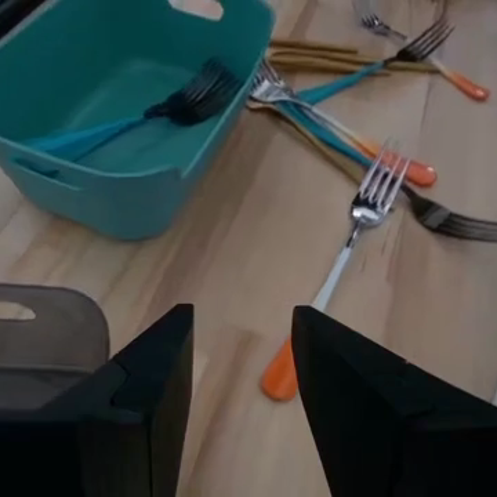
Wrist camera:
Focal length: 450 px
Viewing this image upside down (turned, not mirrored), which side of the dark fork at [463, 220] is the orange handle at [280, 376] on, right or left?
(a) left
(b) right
(b) right
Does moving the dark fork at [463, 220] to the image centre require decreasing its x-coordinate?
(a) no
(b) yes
(b) yes
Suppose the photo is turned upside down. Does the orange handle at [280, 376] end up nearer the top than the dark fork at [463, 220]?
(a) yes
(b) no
(a) yes
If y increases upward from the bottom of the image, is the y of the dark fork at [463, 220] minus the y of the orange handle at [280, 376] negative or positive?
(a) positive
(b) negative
(a) positive
